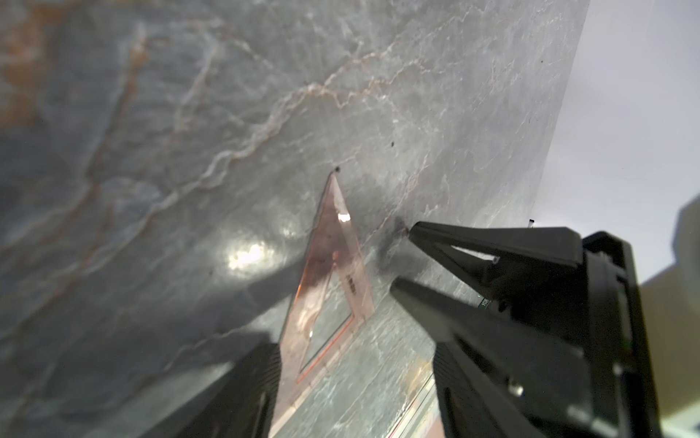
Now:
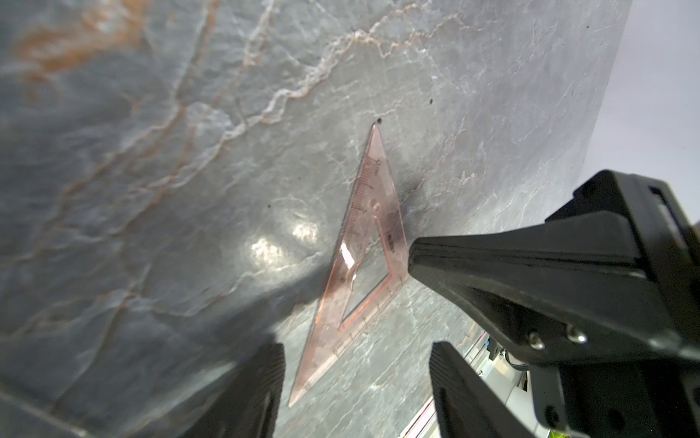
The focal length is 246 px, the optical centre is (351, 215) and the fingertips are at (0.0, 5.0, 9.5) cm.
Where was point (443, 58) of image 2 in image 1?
[404, 102]
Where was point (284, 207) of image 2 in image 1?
[229, 271]
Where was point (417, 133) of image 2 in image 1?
[378, 175]
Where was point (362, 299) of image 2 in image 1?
[322, 345]
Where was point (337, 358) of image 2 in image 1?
[295, 409]
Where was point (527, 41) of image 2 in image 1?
[487, 78]
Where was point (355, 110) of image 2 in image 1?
[310, 162]
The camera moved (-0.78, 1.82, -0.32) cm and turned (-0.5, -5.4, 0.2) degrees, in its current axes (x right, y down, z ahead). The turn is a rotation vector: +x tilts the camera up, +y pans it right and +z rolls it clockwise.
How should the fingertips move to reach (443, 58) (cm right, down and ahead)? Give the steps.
Same point in image 1: (404, 102)
Lens distortion: small
Without the rotation = (404, 102) rotated by (0.5, 5.4, -0.2) degrees = (429, 96)
Parallax in y = 96 - 58 = 38 px
Pixels from centre = 96 - 215 = -119 px
Depth = (focal length × move down - pixels from centre × move ahead) / parallax = (246 × 1.82 - (-119) × (-0.32)) / 38 = (447.72 - 38.08) / 38 = 409.64 / 38 = 10.8 cm
Right of the camera ≈ 4.0 cm
Down from the camera ≈ -6.5 cm
Offset = (right, down, depth) - fingertips = (4.0, -6.5, 10.8) - (0.0, 5.0, 9.5) = (4.0, -11.5, 1.3) cm
Would closing now pinch that exact spot? no
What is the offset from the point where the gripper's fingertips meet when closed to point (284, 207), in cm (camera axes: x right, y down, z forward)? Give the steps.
Same point in image 1: (229, 271)
Lens distortion: small
Without the rotation = (229, 271) rotated by (0.5, 5.4, -0.2) degrees = (257, 267)
Parallax in y = 267 - 207 = 60 px
Pixels from centre = 267 - 215 = 52 px
Depth = (focal length × move down - pixels from centre × move ahead) / parallax = (246 × 1.82 - 52 × (-0.32)) / 60 = (447.72 - (-16.64)) / 60 = 464.36 / 60 = 7.7 cm
Right of the camera = (x - centre x) × depth / focal length = (284 - 351) × 7.7 / 246 = -2.1 cm
Down from the camera = (y - centre y) × depth / focal length = (207 - 215) × 7.7 / 246 = -0.3 cm
Offset = (right, down, depth) - fingertips = (-2.1, -0.3, 7.7) - (0.0, 5.0, 9.5) = (-2.1, -5.3, -1.8) cm
Would closing now pinch that exact spot? no
